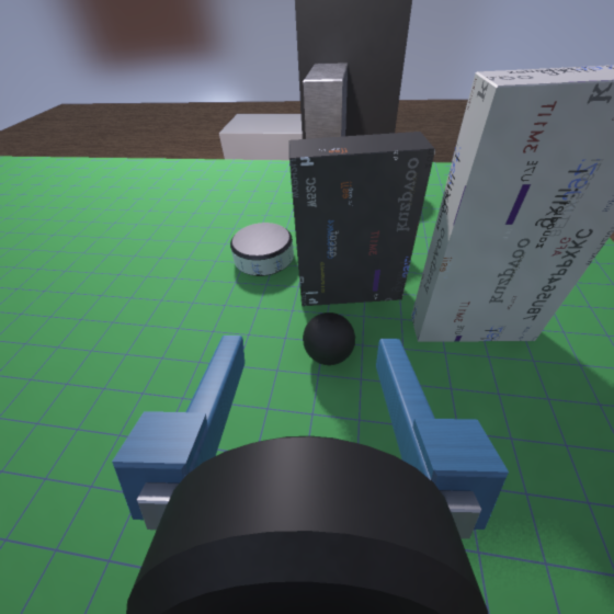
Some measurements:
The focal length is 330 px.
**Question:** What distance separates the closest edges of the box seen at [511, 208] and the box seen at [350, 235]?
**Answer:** Roughly 3 cm.

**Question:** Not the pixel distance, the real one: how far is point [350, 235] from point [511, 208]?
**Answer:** Roughly 14 cm.

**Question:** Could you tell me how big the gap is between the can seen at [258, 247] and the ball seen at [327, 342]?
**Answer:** Roughly 12 cm.

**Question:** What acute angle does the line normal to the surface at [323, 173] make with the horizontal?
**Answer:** Roughly 0 deg.

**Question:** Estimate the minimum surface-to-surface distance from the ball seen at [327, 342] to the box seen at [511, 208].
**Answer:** Roughly 7 cm.

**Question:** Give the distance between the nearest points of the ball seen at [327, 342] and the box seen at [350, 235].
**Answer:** Roughly 5 cm.

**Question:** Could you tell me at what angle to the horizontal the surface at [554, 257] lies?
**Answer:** Roughly 90 deg.

